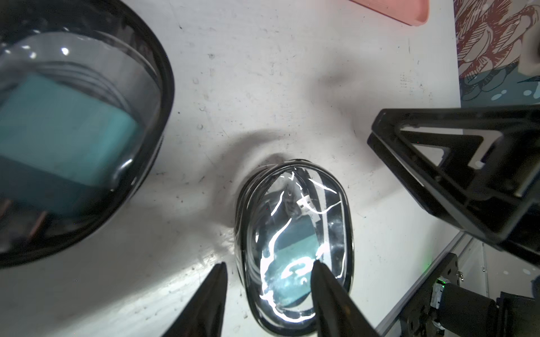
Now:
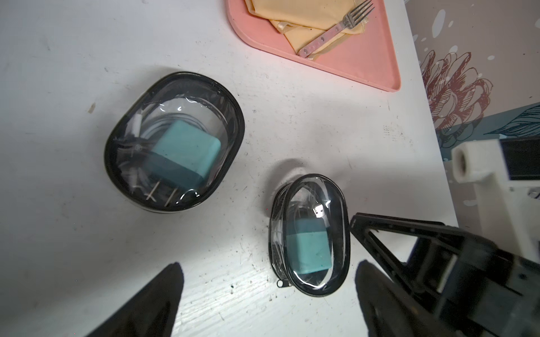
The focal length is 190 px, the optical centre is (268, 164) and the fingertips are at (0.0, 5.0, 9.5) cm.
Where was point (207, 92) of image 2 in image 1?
[85, 15]
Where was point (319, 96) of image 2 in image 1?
[316, 31]
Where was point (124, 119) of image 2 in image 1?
out of view
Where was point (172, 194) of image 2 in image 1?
[38, 223]
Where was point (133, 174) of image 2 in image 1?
out of view
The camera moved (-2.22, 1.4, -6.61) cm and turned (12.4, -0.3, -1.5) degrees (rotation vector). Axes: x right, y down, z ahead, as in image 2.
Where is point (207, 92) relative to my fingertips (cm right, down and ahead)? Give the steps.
In image 1: (85, 15)
Lens distortion: small
With the camera's turn undone = (85, 15) rotated by (-12.4, 0.3, 1.5) degrees = (113, 69)
Parallax in x = 113 − 207 = -94 px
Pixels from centre = 113 − 268 = -155 px
Depth = (focal length × move right − pixels from centre × move ahead) / parallax = (190 × (-2.22) − (-155) × (-6.61)) / (-94) = (-421.8 − 1024.55) / (-94) = -1446.35 / (-94) = 15.4 cm
Right of the camera ≈ -5.0 cm
Down from the camera ≈ -5.4 cm
Offset = (right, down, depth) − fingertips = (-5.0, -5.4, 15.4) − (0.0, 5.0, 9.5) = (-5.0, -10.4, 5.9) cm
Between the fingers? no
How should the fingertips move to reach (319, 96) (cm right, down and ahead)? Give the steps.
In image 1: (316, 31)
Lens distortion: small, but non-square pixels can throw off triangulation
Estimated depth ≈ 27.7 cm
Right of the camera ≈ 7.3 cm
Down from the camera ≈ -9.3 cm
Offset = (right, down, depth) − fingertips = (7.3, -9.3, 27.7) − (0.0, 5.0, 9.5) = (7.3, -14.3, 18.2) cm
Between the fingers? no
